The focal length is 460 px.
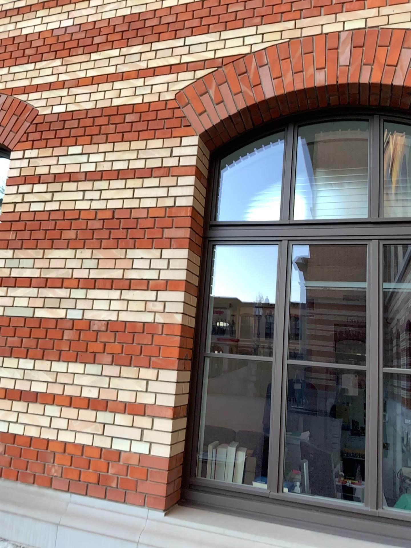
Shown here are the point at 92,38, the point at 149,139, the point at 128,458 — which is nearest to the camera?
the point at 128,458

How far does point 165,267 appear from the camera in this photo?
9.60 feet

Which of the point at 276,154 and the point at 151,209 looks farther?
the point at 276,154

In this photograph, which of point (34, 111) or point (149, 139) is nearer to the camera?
point (149, 139)

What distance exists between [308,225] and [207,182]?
761mm

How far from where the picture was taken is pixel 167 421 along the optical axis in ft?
9.09

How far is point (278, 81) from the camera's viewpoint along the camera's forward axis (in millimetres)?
2973

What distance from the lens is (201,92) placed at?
124 inches

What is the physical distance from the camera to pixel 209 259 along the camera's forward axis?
3.23 metres

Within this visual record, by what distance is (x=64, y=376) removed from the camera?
2992mm

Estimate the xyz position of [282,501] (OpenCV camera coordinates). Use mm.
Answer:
(451, 1348, 2635)

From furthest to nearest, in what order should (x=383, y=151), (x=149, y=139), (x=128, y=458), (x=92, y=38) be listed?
(x=92, y=38), (x=149, y=139), (x=383, y=151), (x=128, y=458)

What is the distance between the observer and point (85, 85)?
3.49m

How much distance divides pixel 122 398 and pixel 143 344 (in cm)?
35

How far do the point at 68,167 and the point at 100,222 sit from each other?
55 cm

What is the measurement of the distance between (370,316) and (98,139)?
88.3 inches

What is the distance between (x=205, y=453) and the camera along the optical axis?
126 inches

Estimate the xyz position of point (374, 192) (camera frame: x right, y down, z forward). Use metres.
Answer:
(1.08, -0.48, 2.88)

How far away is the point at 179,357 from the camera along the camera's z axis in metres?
2.81

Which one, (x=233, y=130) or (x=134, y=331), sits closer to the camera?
(x=134, y=331)

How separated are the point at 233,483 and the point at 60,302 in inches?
67.0

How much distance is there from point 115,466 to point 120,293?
1.06 m

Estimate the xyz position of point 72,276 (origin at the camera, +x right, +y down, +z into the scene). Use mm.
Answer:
(-911, 55, 3141)
